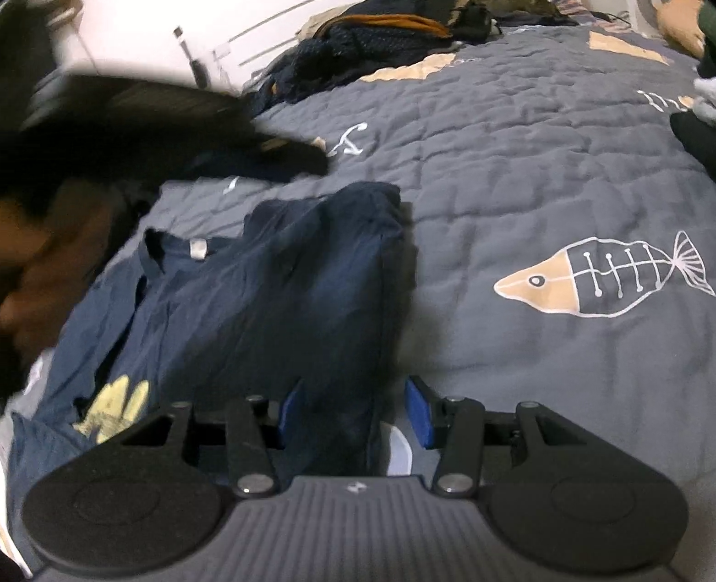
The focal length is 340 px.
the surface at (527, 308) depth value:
159mm
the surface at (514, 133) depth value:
272mm
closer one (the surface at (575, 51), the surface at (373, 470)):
The surface at (373, 470)
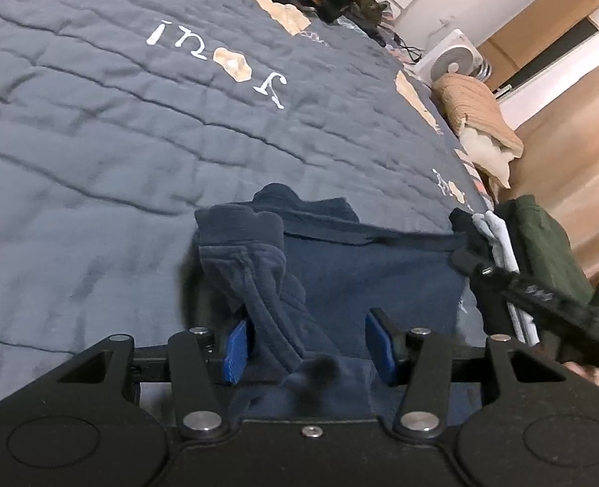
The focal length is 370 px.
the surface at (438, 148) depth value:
849mm
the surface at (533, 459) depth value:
44mm
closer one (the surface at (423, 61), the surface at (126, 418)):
The surface at (126, 418)
